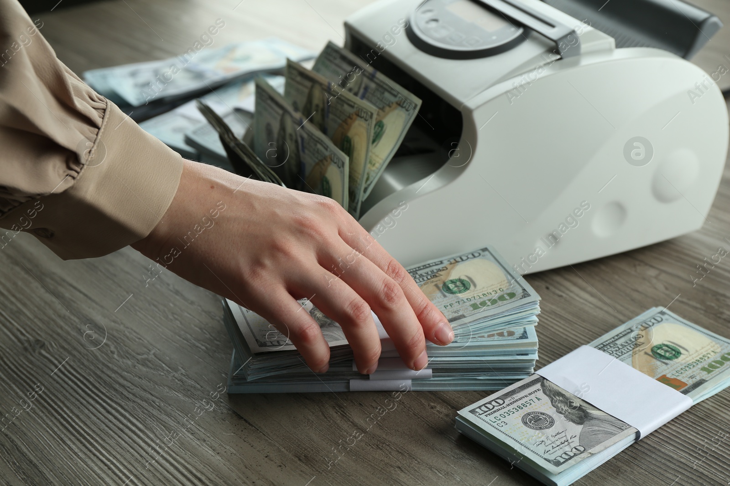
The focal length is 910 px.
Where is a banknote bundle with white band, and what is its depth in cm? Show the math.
Location: (617, 389)
Edges: (551, 363), (678, 414)
Size in pixels = √((678 − 551)² + (414 − 363)²) = 137 px
Physical size ≈ 6.2 cm
Distance from the camera = focal length × physical size / size in pixels = 910 × 6.2 / 137 = 41.2 cm
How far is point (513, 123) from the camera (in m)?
0.449
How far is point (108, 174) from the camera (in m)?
0.358
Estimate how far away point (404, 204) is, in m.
0.451
